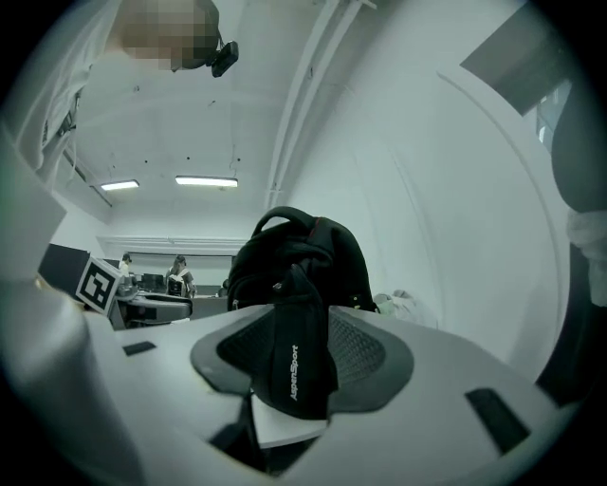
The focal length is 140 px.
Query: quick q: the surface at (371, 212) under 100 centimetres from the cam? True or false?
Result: true
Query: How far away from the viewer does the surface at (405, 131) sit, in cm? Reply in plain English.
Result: Approximately 56.0 centimetres.
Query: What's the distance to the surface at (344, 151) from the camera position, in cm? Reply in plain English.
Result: The surface at (344, 151) sits about 110.4 centimetres away.
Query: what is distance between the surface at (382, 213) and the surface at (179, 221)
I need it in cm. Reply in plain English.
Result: They're about 393.8 centimetres apart.
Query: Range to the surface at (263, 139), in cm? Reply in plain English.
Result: Roughly 211.0 centimetres from the viewpoint.
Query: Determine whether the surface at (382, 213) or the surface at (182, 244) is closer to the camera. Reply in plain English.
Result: It looks like the surface at (382, 213) is nearer.
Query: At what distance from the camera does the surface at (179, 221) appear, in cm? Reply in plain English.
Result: It's roughly 275.1 centimetres from the lens.
